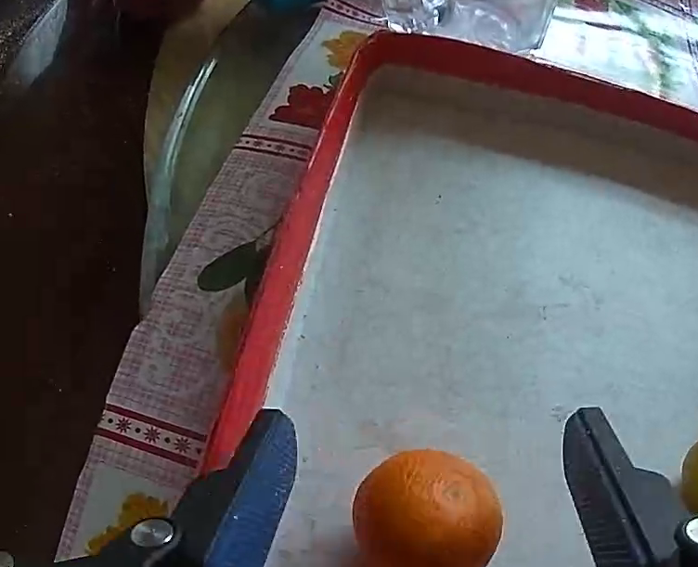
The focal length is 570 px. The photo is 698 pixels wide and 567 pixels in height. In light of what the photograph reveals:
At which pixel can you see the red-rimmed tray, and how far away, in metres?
(281,259), 0.154 metres

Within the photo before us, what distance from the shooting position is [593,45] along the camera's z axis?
306 mm

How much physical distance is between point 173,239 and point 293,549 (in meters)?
0.116

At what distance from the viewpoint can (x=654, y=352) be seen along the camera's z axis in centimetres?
17.8

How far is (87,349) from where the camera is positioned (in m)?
0.196

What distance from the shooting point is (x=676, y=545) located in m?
0.066

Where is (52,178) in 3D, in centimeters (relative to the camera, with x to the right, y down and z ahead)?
(-14.5, -4.9, 24.8)

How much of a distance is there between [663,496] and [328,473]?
0.092m

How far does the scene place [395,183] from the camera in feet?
0.692

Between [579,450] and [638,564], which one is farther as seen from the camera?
[579,450]

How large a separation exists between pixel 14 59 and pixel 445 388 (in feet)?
1.119

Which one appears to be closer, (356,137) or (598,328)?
(598,328)

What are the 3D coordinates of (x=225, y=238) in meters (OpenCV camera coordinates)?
(-0.043, -0.015, 0.195)

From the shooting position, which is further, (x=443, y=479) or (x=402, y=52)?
(x=402, y=52)

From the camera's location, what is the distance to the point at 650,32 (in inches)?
12.70

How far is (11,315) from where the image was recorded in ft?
0.663

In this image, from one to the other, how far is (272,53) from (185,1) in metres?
0.115

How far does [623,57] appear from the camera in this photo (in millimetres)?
304
